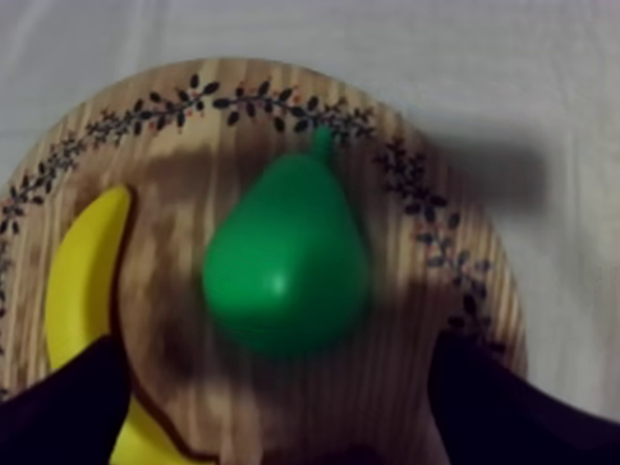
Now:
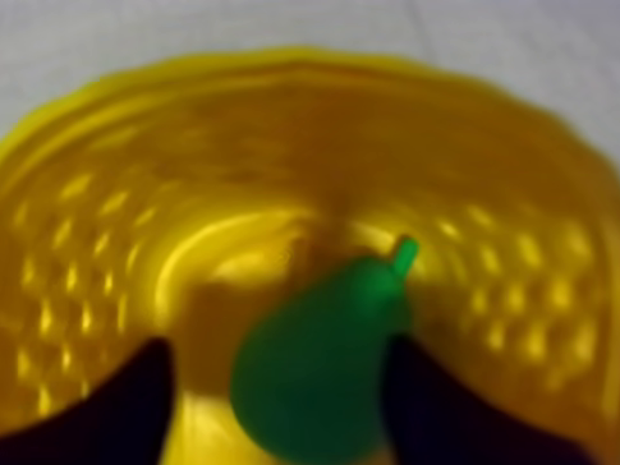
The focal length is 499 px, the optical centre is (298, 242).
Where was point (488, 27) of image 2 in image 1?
out of view
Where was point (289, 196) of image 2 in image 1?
out of view
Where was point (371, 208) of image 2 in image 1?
out of view
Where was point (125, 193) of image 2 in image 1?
out of view
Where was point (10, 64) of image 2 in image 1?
out of view
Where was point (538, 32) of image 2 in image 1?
out of view
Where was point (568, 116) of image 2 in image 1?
out of view
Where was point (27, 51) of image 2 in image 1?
out of view
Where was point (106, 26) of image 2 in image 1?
out of view
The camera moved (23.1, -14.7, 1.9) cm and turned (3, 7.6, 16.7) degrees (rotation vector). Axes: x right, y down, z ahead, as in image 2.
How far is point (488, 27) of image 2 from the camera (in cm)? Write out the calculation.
Match in image 1: out of view, so can't triangulate
Estimated depth ≈ 21.3 cm
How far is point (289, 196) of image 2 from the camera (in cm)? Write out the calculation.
Match in image 1: out of view, so can't triangulate
Estimated depth ≈ 19.5 cm
